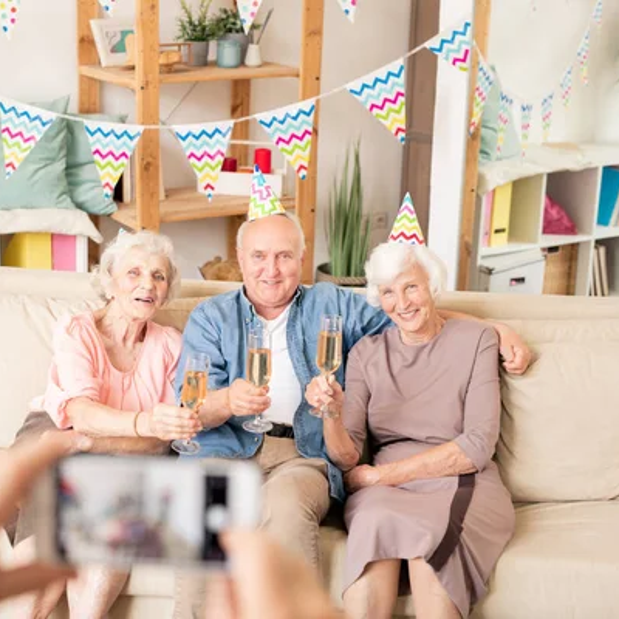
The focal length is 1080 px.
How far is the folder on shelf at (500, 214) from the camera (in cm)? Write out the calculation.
Edges: (502, 184), (498, 246)
Actual size ≈ 24.1 cm
Size in the image = √((502 − 498)² + (246 − 184)²) = 62 px
Distance from the camera = focal length × actual size ÷ size in the image = 1080 × 24.1 ÷ 62 = 419.8 cm
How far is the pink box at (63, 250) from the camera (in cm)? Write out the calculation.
Edges: (63, 234), (63, 270)
Actual size ≈ 13.0 cm
Size in the image = 270 − 234 = 36 px
Distance from the camera = focal length × actual size ÷ size in the image = 1080 × 13.0 ÷ 36 = 390.0 cm
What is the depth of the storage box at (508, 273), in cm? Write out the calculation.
Edges: (479, 270), (544, 270)
Actual size ≈ 25.6 cm
Size in the image = 544 − 479 = 65 px
Distance from the camera = focal length × actual size ÷ size in the image = 1080 × 25.6 ÷ 65 = 425.4 cm
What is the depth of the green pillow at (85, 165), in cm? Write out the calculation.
Edges: (100, 113), (89, 214)
Actual size ≈ 37.0 cm
Size in the image = √((100 − 89)² + (214 − 113)²) = 102 px
Distance from the camera = focal length × actual size ÷ size in the image = 1080 × 37.0 ÷ 102 = 391.8 cm
